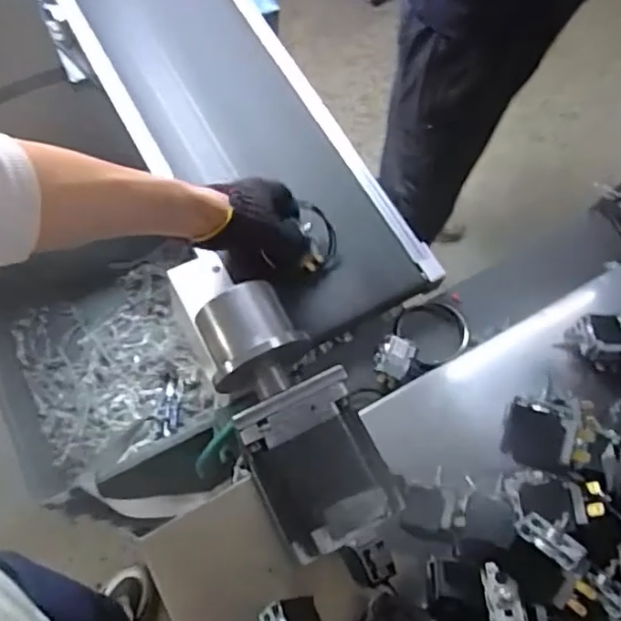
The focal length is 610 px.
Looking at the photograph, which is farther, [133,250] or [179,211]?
[133,250]

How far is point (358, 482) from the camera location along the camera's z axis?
42.4cm

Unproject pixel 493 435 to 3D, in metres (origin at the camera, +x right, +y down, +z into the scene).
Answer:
(0.196, 0.134, 0.654)

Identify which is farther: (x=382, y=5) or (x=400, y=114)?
(x=382, y=5)

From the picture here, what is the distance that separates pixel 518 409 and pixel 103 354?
2.572ft

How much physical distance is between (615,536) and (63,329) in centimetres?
91.8

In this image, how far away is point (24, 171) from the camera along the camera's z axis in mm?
383

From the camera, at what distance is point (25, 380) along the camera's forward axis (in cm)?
102.1

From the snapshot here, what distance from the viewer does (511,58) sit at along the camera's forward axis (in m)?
0.840

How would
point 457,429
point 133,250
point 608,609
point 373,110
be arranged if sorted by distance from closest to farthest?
1. point 608,609
2. point 457,429
3. point 133,250
4. point 373,110

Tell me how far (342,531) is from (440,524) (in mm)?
112

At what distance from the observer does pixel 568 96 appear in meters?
1.913

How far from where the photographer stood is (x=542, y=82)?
1.932 meters

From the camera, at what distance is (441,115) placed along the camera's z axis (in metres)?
0.919

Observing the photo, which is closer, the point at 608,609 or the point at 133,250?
the point at 608,609

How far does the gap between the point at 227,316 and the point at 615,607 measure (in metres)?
0.329

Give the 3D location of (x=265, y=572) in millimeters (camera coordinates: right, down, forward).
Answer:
(-40, 230, 537)

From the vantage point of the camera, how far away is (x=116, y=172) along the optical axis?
47.8 cm

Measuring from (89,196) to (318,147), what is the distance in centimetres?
39.2

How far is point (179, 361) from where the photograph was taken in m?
1.035

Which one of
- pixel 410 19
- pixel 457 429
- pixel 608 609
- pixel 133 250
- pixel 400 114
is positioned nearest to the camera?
pixel 608 609

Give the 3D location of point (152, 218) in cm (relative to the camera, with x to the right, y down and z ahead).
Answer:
(-13.3, -7.7, 51.2)

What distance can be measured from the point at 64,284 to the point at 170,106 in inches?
16.70
